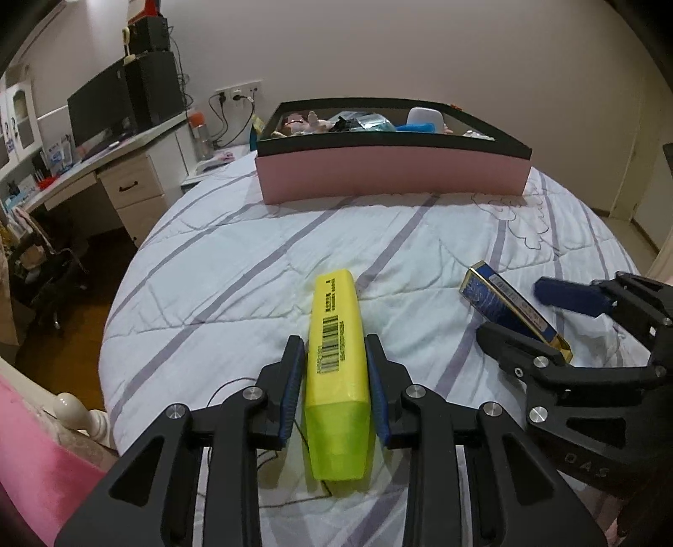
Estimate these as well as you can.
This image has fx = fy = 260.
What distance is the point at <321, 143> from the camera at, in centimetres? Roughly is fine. I'd say 19 centimetres.
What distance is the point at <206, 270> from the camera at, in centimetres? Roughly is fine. I'd say 16 centimetres.
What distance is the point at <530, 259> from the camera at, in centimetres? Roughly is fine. I'd say 16 centimetres.
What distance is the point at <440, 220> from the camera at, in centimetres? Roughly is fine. I'd say 19 centimetres.
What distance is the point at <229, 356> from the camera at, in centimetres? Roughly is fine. I'd say 12 centimetres.
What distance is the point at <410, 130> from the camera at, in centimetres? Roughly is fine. I'd say 26 centimetres.
